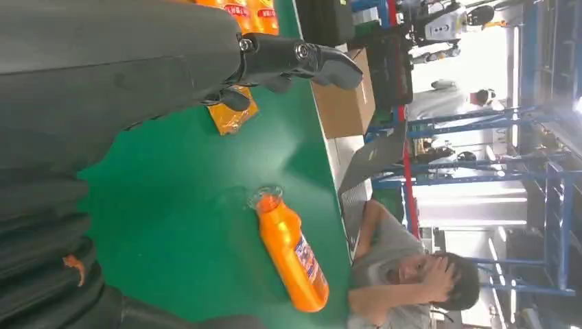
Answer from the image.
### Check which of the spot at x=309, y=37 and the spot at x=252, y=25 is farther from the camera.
spot at x=309, y=37

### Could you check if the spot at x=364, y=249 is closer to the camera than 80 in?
Yes.

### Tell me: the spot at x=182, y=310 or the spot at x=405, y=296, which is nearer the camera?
spot at x=182, y=310

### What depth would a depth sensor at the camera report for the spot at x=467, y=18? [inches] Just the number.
86.0

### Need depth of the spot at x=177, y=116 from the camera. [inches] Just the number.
15.4

